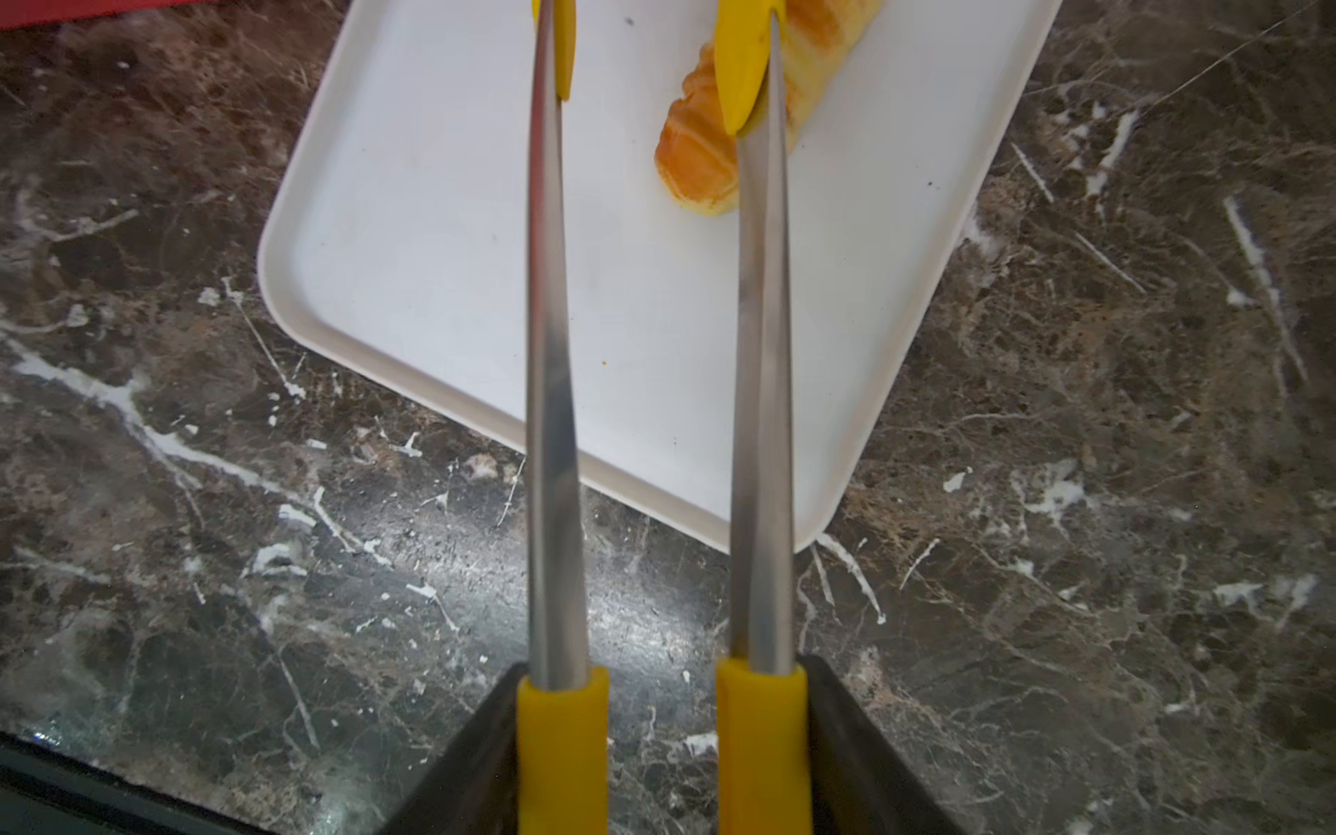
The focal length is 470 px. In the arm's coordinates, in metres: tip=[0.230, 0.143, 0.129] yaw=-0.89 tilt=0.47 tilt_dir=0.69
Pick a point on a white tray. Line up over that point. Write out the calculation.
White tray: pixel (392, 248)
Where the gripper would land: (670, 534)
Error right in the image ≈ -0.126 m
Error up in the image ≈ 0.120 m
Image right, in the arm's axes = (cos(yaw), sin(yaw)) = (cos(-0.89), sin(-0.89)) = (0.629, -0.777)
Image up, in the arm's axes = (-sin(yaw), cos(yaw)) = (0.777, 0.629)
Move = error right × image right + error up × image up = -0.126 × (0.629, -0.777) + 0.120 × (0.777, 0.629) = (0.014, 0.173) m
New position = tip + move = (0.230, 0.143) + (0.014, 0.173) = (0.244, 0.316) m
Distance to move = √(0.014² + 0.173²) = 0.174 m
Lined up before moving (within 0.02 m)? 0.174 ≥ 0.02, so no
